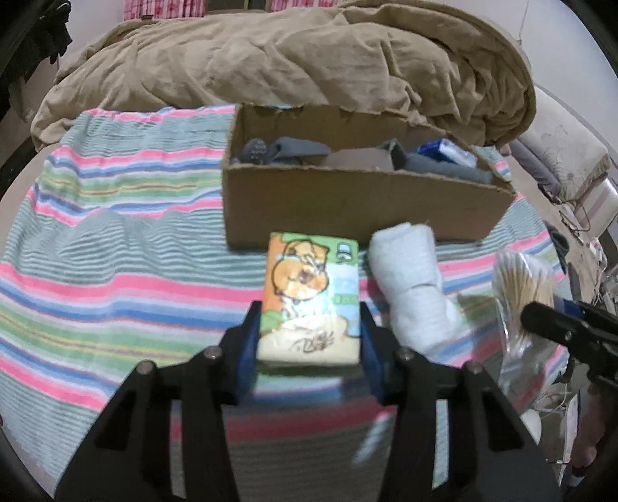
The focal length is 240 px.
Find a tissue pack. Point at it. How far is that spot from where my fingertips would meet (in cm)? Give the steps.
Where the fingertips would meet: pixel (307, 312), depth ~ 13.1 cm
Tissue pack: pixel (309, 293), depth ~ 10.4 cm
Forward = object depth - fingertip depth = 10.4 - 13.1 = -2.7 cm
Right of the fingertips ~ 0.1 cm
Down from the fingertips ~ -1.6 cm
Straight-line distance = sqrt(forward**2 + right**2 + down**2) = sqrt((-2.7)**2 + 0.1**2 + (-1.6)**2) = 3.1 cm
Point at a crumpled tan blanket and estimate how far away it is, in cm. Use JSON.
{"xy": [309, 58], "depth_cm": 27.4}
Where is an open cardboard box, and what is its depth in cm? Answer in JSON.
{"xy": [347, 201], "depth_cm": 13.3}
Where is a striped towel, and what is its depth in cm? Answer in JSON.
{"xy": [115, 247], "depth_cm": 12.8}
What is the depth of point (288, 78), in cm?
28.9
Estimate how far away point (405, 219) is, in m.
0.15
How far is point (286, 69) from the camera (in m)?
0.28
